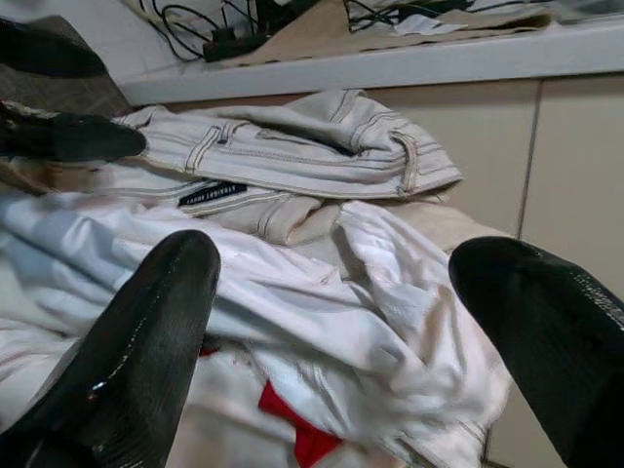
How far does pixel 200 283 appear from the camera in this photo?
0.092m

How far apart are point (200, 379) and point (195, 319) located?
0.542 ft

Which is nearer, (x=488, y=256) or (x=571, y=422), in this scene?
(x=571, y=422)

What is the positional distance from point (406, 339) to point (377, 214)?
92mm

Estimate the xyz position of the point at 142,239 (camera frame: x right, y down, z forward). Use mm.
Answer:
(-97, 6, 231)

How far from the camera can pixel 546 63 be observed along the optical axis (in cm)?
36.9

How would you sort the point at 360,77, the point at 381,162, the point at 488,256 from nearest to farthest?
the point at 488,256 → the point at 381,162 → the point at 360,77

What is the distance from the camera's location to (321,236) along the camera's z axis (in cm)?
28.1

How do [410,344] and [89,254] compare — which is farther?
[89,254]

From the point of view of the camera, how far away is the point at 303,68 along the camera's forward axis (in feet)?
1.581

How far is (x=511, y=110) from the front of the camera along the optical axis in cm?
40.6

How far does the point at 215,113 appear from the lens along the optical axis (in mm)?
376

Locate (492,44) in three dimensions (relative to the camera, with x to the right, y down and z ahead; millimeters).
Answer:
(179, -180, 382)

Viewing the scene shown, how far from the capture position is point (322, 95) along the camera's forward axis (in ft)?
1.239

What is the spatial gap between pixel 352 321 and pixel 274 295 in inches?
1.64

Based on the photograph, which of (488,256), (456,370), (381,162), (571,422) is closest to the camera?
(571,422)

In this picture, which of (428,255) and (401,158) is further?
(401,158)

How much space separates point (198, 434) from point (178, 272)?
20.5cm

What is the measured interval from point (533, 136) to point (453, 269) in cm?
37.9

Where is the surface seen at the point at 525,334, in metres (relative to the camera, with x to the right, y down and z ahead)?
(0.043, 0.021, 0.078)

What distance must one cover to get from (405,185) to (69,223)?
22.3 cm

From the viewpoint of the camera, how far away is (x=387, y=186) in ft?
0.958

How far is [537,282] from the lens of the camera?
7.2 centimetres
